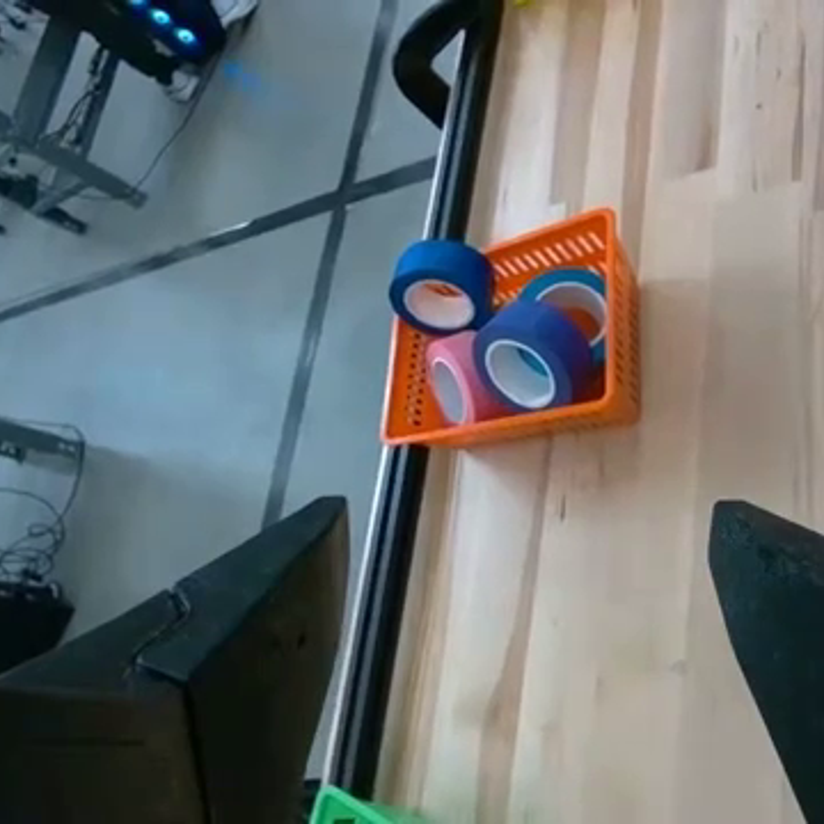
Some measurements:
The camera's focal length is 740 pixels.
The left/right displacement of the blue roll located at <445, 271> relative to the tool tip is 0.024 metres left.
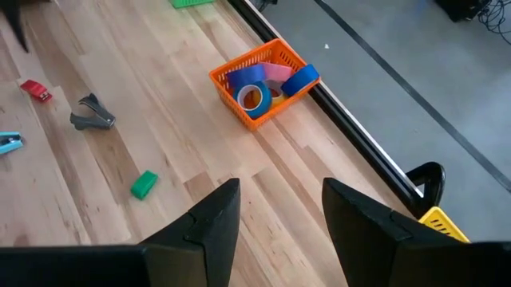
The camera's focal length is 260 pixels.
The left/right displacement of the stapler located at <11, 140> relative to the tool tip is 0.355 metres left.
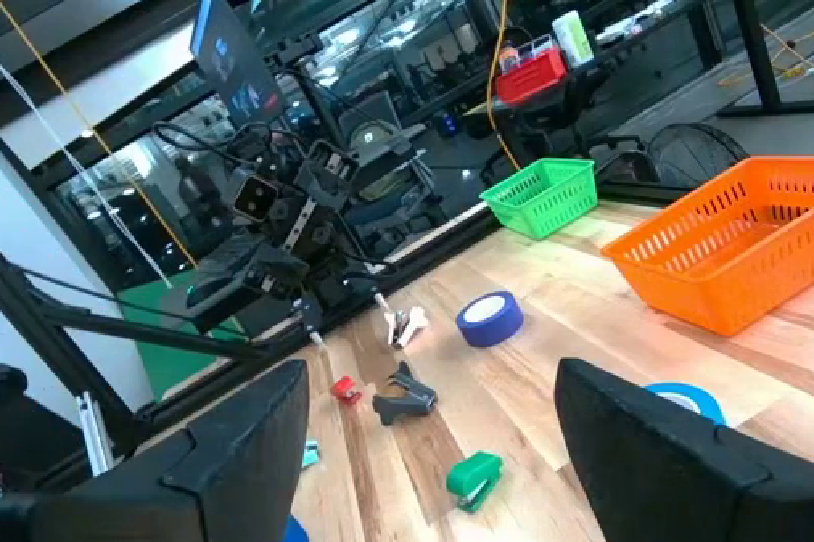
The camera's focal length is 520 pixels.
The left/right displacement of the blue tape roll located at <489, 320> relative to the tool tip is 0.081 metres right.
